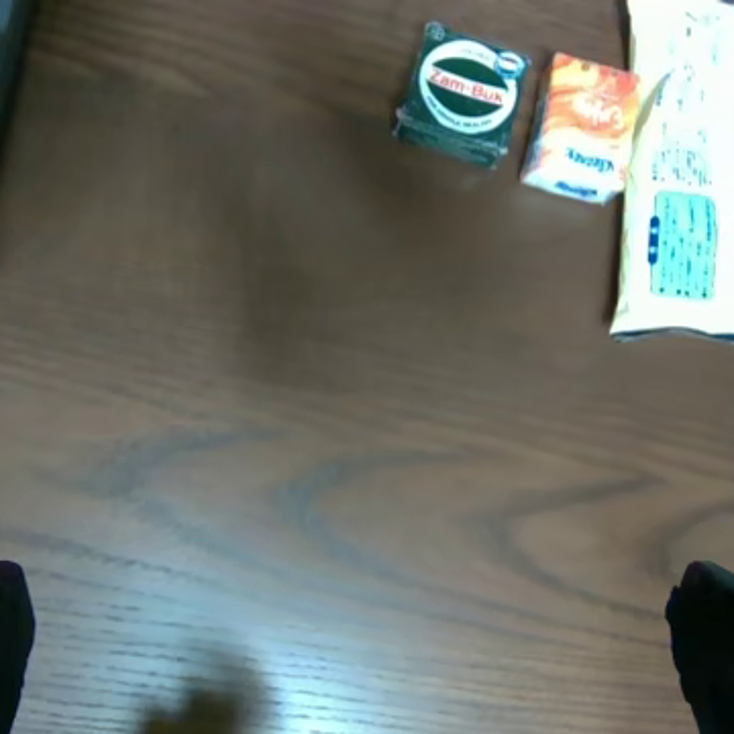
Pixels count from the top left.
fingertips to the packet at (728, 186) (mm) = 367
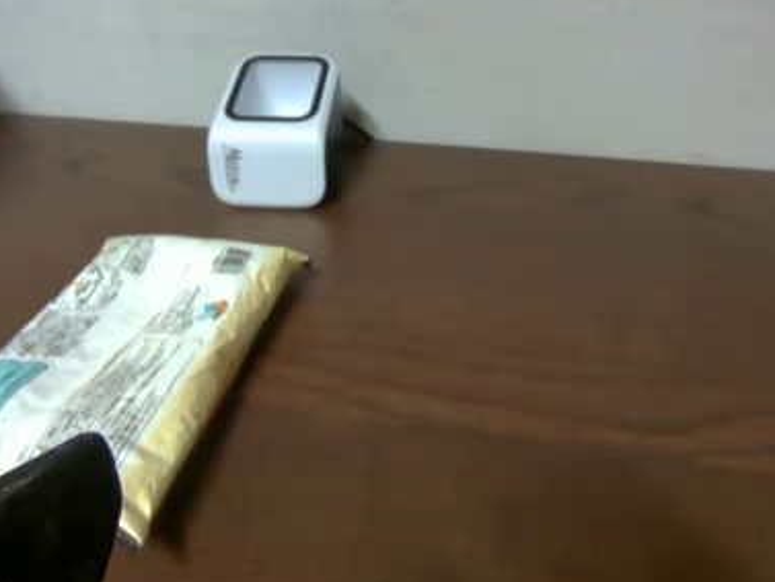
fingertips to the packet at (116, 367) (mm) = 261
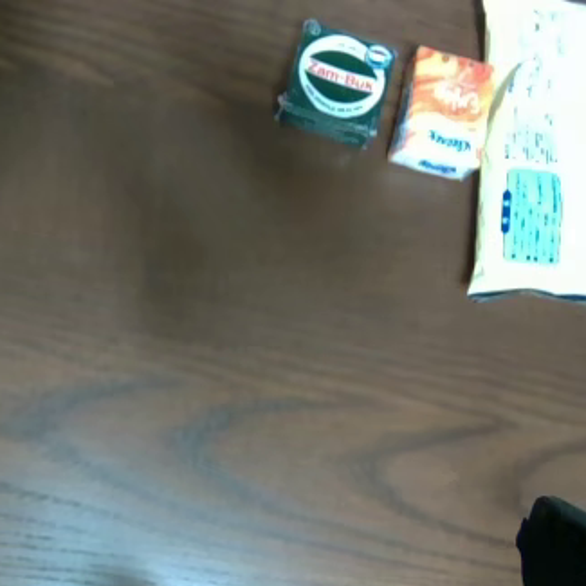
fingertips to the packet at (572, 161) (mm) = 368
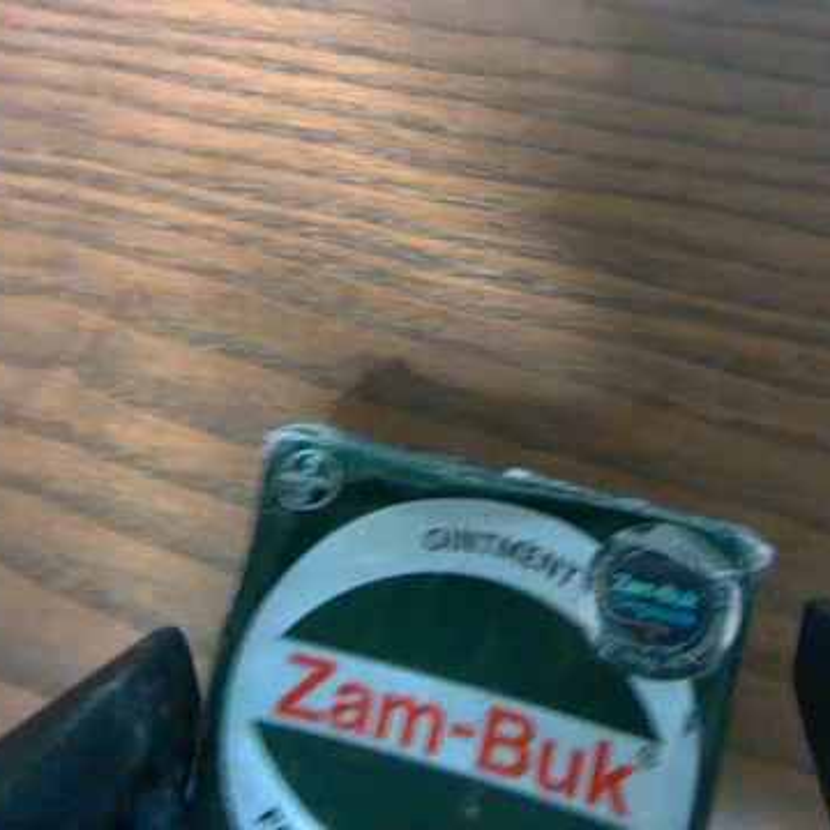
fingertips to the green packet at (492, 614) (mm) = 14
